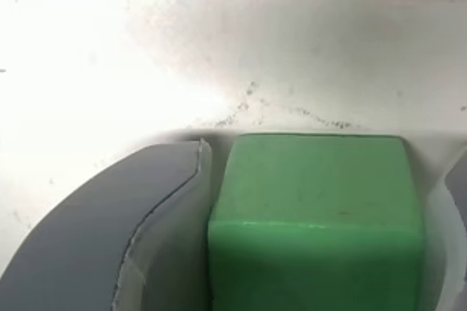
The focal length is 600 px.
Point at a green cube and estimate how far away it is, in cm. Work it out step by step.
Position in the image: (314, 229)
Edges: (210, 257), (421, 257)
Apparent span = 421 − 210 = 211 px
True span ≈ 3.9 cm
Depth = focal length × true span / apparent span = 600 × 3.9 / 211 = 11.1 cm
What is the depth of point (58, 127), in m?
0.155
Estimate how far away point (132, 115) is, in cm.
15.0
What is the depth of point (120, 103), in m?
0.149
